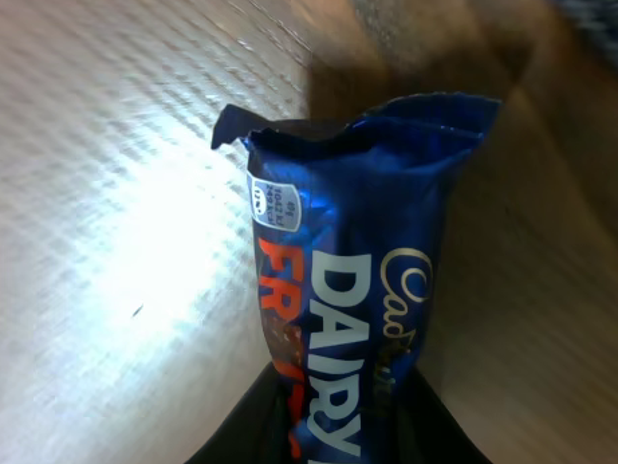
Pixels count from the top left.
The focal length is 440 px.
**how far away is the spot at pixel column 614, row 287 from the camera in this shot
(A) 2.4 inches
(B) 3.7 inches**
(B)

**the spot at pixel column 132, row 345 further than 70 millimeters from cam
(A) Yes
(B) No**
(A)

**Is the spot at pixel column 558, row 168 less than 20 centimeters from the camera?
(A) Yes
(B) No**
(A)

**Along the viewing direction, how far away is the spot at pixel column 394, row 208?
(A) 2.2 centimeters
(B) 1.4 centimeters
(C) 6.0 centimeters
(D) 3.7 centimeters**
(C)

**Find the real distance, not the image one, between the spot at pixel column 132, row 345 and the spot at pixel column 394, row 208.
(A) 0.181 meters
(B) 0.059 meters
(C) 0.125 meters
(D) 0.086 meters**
(D)

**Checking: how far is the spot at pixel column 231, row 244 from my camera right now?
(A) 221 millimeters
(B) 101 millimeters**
(B)

